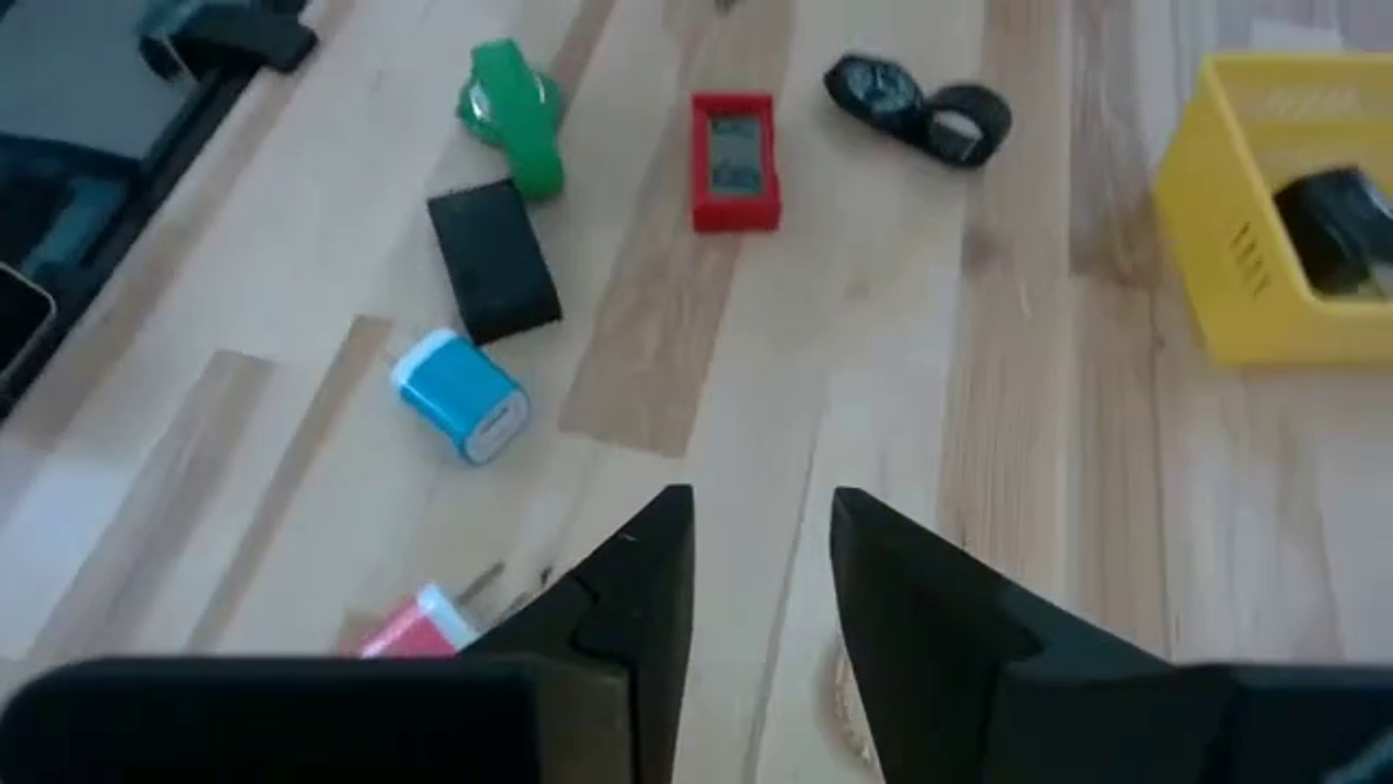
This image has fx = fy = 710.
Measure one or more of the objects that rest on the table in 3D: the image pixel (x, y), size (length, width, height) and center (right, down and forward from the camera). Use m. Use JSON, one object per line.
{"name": "blue pencil sharpener", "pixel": [447, 380], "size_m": [0.038, 0.027, 0.030], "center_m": [-0.076, 0.004, 0.236]}
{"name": "green wristwatch", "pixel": [506, 103], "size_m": [0.065, 0.042, 0.037], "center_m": [-0.071, -0.106, 0.284]}
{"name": "red digital timer", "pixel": [734, 186], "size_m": [0.062, 0.034, 0.017], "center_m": [0.015, -0.092, 0.292]}
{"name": "black wristwatch", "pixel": [958, 125], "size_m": [0.077, 0.029, 0.028], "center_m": [0.091, -0.118, 0.301]}

